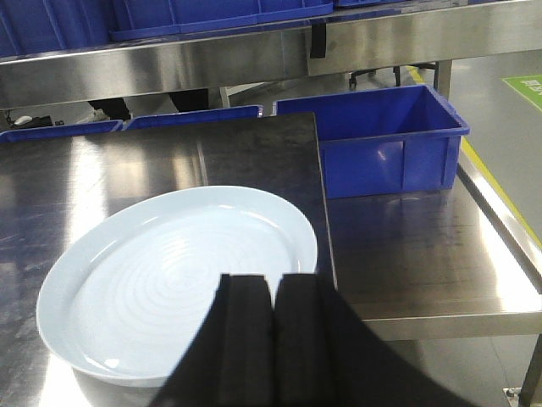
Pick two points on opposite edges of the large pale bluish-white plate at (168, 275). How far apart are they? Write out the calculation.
Actual size ≈ 18.0 cm
Edges: (59, 356), (276, 196)
Apparent size = √((276 - 59)² + (356 - 196)²) = 270 px
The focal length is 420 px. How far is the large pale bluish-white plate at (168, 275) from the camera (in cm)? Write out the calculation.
Distance from the camera = focal length · actual size / apparent size = 420 · 18.0 / 270 = 28.0 cm
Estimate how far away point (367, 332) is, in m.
0.089
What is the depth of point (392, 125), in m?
1.252
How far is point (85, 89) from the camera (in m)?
0.556
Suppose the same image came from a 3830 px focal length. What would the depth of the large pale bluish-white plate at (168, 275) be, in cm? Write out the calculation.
Distance from the camera = focal length · actual size / apparent size = 3830 · 18.0 / 270 = 255.3 cm
